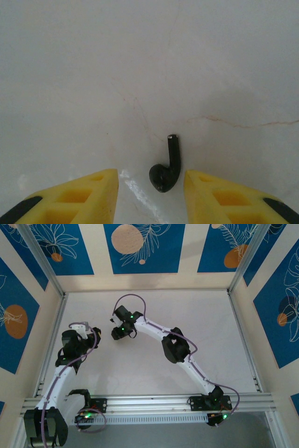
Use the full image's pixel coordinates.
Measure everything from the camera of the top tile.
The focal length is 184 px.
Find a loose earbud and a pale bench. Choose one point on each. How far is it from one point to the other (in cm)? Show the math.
Loose earbud: at (164, 174), depth ≈ 10.2 cm
Pale bench: at (141, 70), depth ≈ 11.5 cm
Difference in the image plane ≈ 6.2 cm
Depth difference = 11.5 − 10.2 = 1.3 cm
Total distance = √(difference in the image plane² + depth difference²) = √(6.2² + 1.3²) = 6.3 cm
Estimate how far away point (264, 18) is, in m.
0.091
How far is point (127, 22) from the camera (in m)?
0.119
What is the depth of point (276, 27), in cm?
8.9
